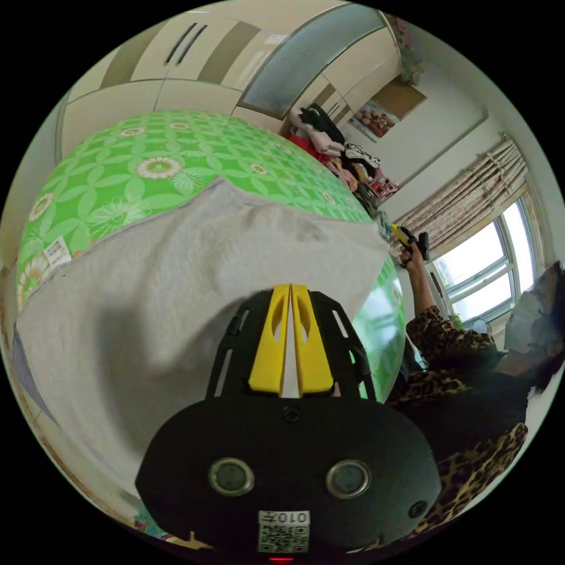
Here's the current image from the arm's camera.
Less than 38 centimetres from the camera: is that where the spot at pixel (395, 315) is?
No.
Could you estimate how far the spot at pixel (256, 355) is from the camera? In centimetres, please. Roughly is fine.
7
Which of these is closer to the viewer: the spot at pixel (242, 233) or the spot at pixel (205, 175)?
spot at pixel (242, 233)
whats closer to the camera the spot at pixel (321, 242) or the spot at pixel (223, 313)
spot at pixel (223, 313)
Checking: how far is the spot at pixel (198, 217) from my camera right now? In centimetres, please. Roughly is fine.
20
